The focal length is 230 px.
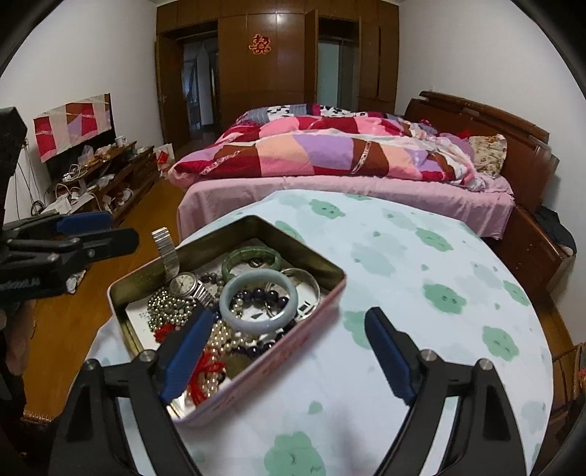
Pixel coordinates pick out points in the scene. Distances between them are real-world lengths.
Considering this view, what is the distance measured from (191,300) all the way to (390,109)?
3.726 meters

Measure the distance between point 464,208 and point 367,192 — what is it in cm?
58.9

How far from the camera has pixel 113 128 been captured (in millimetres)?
1367

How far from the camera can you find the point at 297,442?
0.125 metres

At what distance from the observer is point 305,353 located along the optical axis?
7.42 inches

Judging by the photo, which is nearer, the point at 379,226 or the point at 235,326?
the point at 235,326

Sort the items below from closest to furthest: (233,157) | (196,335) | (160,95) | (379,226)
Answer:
1. (196,335)
2. (379,226)
3. (233,157)
4. (160,95)

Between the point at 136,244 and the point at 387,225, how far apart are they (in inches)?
13.40

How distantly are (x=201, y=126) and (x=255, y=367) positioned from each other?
4.946m

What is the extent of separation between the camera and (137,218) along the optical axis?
150.3 centimetres

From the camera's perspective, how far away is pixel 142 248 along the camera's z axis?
1228mm

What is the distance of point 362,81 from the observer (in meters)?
2.356

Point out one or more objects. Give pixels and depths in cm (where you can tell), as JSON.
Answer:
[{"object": "wooden wardrobe door", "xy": [252, 84], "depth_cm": 244.1}, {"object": "red double-happiness sign", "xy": [259, 44]}, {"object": "watch", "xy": [181, 283], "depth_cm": 21.7}]

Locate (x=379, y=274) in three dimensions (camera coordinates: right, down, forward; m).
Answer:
(0.118, 0.031, 0.263)

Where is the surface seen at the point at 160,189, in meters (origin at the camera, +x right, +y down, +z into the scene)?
(-1.220, -0.590, 1.897)

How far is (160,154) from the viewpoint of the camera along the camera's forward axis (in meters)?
2.318

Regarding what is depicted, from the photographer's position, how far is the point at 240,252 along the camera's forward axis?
263 mm
